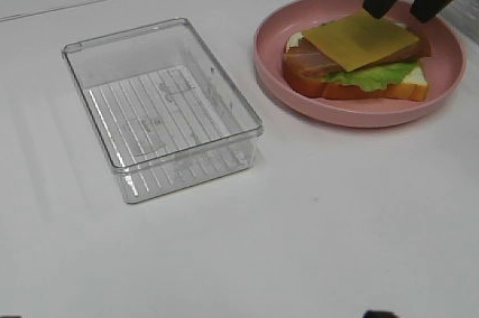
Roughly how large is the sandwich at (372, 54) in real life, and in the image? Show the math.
True span ≈ 14.3 cm
Edge pixels: (283, 53), (427, 55)
Apparent span = √((427 - 283)² + (55 - 53)²) = 144 px
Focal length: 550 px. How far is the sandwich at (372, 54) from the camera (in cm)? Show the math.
Distance from the camera = focal length · true span / apparent span = 550 · 14.3 / 144 = 54.6 cm
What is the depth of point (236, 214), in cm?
46.6
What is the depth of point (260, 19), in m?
0.660
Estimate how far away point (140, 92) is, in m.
0.576
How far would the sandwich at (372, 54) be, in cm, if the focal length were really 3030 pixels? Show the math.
Distance from the camera = focal length · true span / apparent span = 3030 · 14.3 / 144 = 300.9 cm
